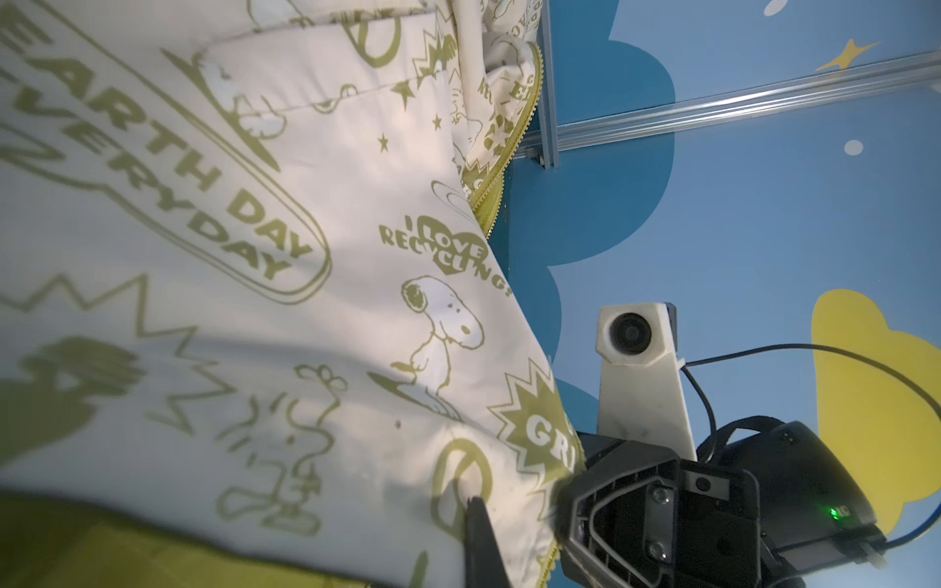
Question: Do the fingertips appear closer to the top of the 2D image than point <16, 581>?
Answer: yes

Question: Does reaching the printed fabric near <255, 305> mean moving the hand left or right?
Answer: left

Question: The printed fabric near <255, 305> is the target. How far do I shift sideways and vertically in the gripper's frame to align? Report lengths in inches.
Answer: 2.0 inches to the left, then 2.1 inches up

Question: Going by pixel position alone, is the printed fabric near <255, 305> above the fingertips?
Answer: yes

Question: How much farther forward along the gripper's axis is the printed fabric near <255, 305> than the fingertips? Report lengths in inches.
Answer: 0.7 inches

